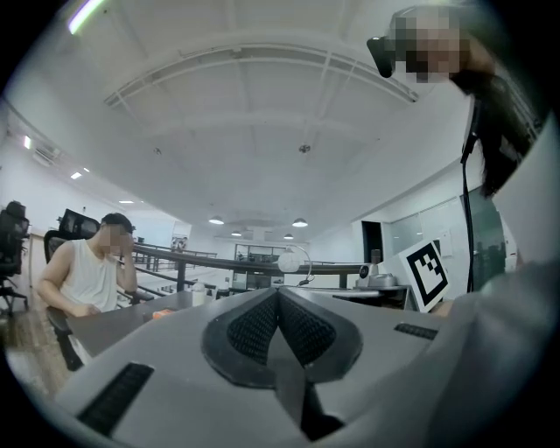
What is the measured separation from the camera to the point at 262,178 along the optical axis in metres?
3.61

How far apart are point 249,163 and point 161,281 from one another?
4686 mm

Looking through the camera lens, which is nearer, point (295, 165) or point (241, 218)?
point (295, 165)

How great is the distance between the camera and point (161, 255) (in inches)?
36.30

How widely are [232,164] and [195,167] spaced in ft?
3.77

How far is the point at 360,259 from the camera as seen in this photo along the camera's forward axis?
3476 millimetres

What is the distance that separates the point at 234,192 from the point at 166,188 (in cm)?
218.7

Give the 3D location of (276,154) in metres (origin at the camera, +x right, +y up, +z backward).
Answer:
(-0.059, 1.649, -2.915)

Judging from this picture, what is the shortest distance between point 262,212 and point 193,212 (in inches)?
114.29

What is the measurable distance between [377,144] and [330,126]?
3.906ft

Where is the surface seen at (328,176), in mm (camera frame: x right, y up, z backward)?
(1367, 1306, -3372)

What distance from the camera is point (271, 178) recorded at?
11.786 feet

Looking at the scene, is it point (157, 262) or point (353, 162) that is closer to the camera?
point (353, 162)

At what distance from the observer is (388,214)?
3.37 metres

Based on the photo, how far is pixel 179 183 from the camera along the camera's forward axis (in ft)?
12.17

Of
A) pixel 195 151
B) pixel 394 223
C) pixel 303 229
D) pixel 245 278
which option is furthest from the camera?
pixel 245 278

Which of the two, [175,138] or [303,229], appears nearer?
[175,138]

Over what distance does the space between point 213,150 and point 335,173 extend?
3.19 m

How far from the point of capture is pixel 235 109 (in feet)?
6.50

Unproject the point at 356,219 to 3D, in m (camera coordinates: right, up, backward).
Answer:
(2.144, 0.131, -3.324)

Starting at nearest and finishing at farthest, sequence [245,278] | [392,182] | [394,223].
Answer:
[392,182] → [394,223] → [245,278]

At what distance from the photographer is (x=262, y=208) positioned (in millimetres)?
4922

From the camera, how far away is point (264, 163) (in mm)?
3153
